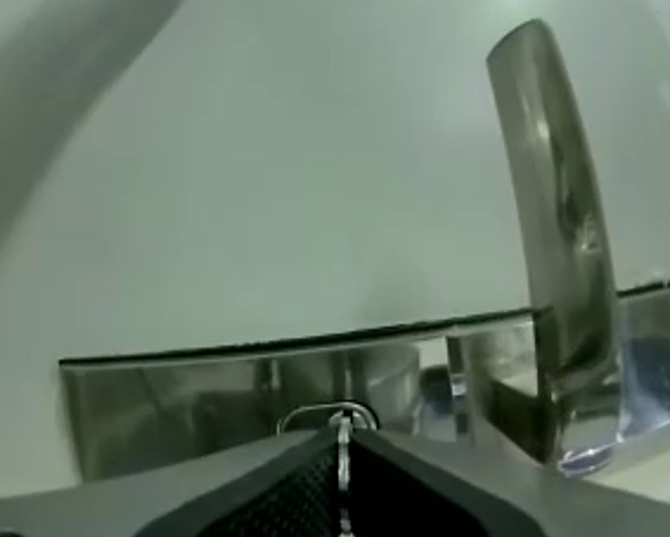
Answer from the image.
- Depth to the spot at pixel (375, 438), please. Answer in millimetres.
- 98 millimetres or so.
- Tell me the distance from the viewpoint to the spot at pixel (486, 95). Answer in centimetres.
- 16.2 centimetres from the camera.
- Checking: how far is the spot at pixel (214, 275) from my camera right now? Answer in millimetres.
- Close to 157 millimetres.
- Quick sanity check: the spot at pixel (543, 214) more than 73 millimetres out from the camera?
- yes
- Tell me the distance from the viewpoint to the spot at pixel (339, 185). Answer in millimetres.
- About 160 millimetres from the camera.
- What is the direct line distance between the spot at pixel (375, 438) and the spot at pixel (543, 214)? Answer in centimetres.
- 8.1 centimetres or so.
